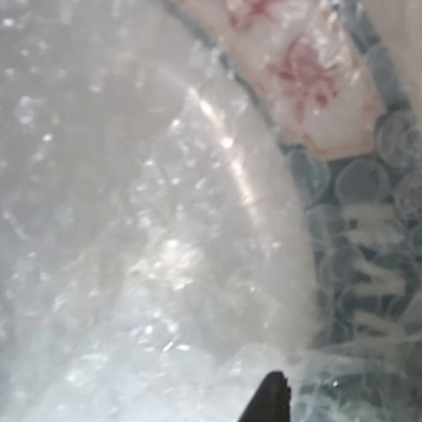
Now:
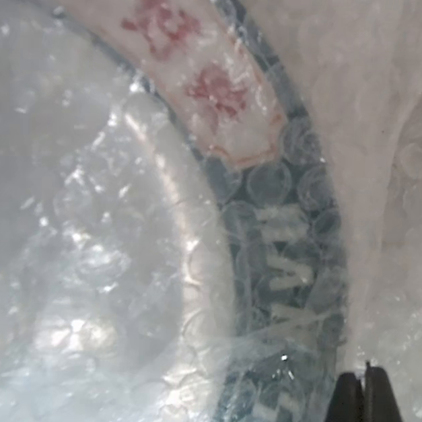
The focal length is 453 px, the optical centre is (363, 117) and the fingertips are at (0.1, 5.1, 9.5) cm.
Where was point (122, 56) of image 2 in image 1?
[199, 30]
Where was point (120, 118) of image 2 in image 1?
[197, 103]
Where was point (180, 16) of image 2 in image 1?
out of view
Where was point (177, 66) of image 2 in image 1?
[259, 44]
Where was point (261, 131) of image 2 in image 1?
[356, 124]
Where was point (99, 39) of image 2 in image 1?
[175, 9]
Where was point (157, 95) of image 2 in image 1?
[238, 78]
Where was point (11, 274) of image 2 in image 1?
[91, 258]
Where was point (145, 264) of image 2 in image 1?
[220, 265]
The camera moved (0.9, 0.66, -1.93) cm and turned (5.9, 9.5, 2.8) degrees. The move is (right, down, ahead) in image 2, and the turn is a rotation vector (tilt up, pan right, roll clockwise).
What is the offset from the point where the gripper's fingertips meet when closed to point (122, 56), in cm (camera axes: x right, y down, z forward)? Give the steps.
Match in image 1: (199, 30)
Lens distortion: small
Without the rotation = (199, 30) rotated by (-5.9, -9.5, -2.8) degrees = (108, 83)
Disparity in y = 83 − 56 = 27 px
Pixels from centre = 83 − 117 = -34 px
Depth = (focal length × move down − pixels from centre × move ahead) ÷ disparity = (453 × 0.66 − (-34) × (-1.93)) ÷ 27 = (298.98 − 65.62) ÷ 27 = 233.36 ÷ 27 = 8.6 cm
Right of the camera = (x − centre x) × depth ÷ focal length = (122 − 363) × 8.6 ÷ 453 = -4.6 cm
Down from the camera = (y − centre y) × depth ÷ focal length = (56 − 117) × 8.6 ÷ 453 = -1.2 cm
Offset = (right, down, depth) − fingertips = (-4.6, -1.2, 8.6) − (0.1, 5.1, 9.5) = (-4.7, -6.3, -0.9) cm
Would closing now pinch that exact spot? no
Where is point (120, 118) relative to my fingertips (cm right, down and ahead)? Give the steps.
Match in image 1: (197, 103)
Lens distortion: small
Without the rotation = (197, 103) rotated by (-5.9, -9.5, -2.8) degrees = (105, 161)
Disparity in y = 161 − 118 = 43 px
Pixels from centre = 161 − 117 = 44 px
Depth = (focal length × move down − pixels from centre × move ahead) ÷ disparity = (453 × 0.66 − 44 × (-1.93)) ÷ 43 = (298.98 − (-84.92)) ÷ 43 = 383.9 ÷ 43 = 8.9 cm
Right of the camera = (x − centre x) × depth ÷ focal length = (120 − 363) × 8.9 ÷ 453 = -4.8 cm
Down from the camera = (y − centre y) × depth ÷ focal length = (118 − 117) × 8.9 ÷ 453 = 0.0 cm
Offset = (right, down, depth) − fingertips = (-4.8, 0.0, 8.9) − (0.1, 5.1, 9.5) = (-4.9, -5.1, -0.6) cm
Would closing now pinch that exact spot? no
